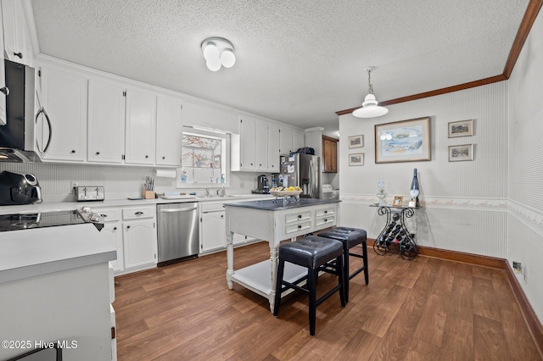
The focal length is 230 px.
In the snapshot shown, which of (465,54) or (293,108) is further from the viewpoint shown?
(293,108)

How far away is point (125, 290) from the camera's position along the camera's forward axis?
2.42m

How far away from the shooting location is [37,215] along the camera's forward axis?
1.62 metres

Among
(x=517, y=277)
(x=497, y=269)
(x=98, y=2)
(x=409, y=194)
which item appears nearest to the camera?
(x=98, y=2)

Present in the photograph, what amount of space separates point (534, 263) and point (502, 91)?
2319mm

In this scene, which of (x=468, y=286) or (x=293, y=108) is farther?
(x=293, y=108)

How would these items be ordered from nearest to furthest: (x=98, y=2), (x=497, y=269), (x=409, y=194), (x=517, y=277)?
(x=98, y=2), (x=517, y=277), (x=497, y=269), (x=409, y=194)

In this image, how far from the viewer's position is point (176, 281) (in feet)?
8.62

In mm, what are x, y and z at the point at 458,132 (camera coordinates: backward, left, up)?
(-3283, -2630, 674)

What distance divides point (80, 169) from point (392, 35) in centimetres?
377

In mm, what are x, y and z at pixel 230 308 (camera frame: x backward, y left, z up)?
(-2064, 364, -1129)

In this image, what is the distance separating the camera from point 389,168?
3.88 m

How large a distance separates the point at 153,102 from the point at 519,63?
423cm

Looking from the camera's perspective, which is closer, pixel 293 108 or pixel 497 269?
pixel 497 269

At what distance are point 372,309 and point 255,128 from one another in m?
3.62

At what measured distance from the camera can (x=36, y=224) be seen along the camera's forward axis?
127 cm

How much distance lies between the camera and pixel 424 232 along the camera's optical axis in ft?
11.6

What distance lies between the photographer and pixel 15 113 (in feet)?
3.82

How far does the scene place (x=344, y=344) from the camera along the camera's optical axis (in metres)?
1.61

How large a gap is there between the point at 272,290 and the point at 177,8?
7.90 ft

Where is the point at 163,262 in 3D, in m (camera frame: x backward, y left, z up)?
(-3.12, 1.44, -1.09)

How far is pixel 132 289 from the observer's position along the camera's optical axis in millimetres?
2443

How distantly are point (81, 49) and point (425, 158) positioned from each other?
4510 millimetres
